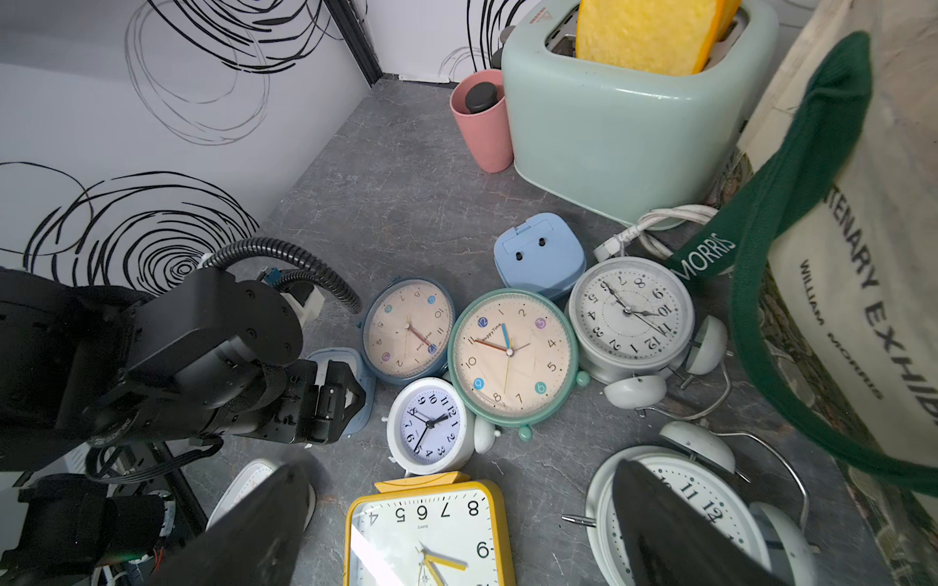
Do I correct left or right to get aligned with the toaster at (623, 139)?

Looks like right.

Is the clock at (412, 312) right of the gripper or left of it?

Going by the photo, left.

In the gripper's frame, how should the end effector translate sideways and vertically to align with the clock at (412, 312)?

Aligning the claw with the clock at (412, 312) in gripper coordinates takes 2.4 in to the left and 4.4 in down.

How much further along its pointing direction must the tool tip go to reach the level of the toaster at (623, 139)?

10.2 in ahead.

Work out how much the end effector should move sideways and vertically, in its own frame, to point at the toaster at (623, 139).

You'd move 5.7 in to the right and 2.8 in up.

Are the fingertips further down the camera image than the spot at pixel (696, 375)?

Yes.

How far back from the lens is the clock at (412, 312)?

The depth is 15.7 in.

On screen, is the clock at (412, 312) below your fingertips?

No.

